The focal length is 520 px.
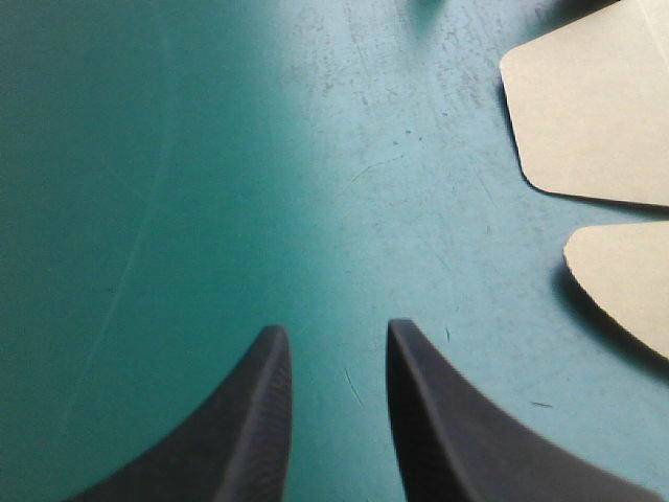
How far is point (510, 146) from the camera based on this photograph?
0.33 meters

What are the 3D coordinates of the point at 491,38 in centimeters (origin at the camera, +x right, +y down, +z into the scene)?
(12.5, -14.4, 40.2)

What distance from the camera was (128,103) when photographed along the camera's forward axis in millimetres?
410

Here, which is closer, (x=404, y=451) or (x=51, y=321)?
(x=404, y=451)

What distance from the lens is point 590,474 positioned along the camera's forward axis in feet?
0.20

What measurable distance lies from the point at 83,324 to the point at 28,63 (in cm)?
29.2

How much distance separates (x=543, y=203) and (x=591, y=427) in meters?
0.13

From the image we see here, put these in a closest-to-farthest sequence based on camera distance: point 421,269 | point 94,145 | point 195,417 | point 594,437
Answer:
point 195,417 < point 594,437 < point 421,269 < point 94,145

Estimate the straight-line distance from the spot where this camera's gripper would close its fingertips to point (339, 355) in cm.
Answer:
14.8

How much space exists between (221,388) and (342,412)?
0.559 feet

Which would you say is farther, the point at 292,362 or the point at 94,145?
the point at 94,145

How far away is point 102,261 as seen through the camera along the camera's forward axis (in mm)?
318

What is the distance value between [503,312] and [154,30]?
388 mm

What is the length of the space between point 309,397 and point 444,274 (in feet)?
0.32

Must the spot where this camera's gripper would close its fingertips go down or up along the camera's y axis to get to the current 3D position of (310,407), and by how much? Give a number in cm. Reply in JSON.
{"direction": "down", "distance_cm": 5.6}

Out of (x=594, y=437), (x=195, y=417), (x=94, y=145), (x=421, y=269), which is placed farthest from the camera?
(x=94, y=145)

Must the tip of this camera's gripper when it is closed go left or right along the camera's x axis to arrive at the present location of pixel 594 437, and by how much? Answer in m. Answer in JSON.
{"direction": "right", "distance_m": 0.113}

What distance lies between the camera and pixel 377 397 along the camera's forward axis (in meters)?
0.25

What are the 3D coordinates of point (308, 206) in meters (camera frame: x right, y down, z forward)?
(-0.013, -0.012, 0.324)

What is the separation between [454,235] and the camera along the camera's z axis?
0.976 feet

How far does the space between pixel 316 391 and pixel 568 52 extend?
0.990 ft

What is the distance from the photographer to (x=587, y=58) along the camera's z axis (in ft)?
1.22

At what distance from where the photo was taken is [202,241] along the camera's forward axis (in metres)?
0.32

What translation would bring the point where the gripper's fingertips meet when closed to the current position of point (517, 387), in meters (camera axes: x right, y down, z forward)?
(0.086, 0.044, 0.124)

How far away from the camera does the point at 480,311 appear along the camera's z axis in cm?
26.8

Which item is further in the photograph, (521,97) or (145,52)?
(145,52)

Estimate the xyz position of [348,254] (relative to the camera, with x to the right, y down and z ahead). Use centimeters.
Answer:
(1.1, 1.7, 29.9)
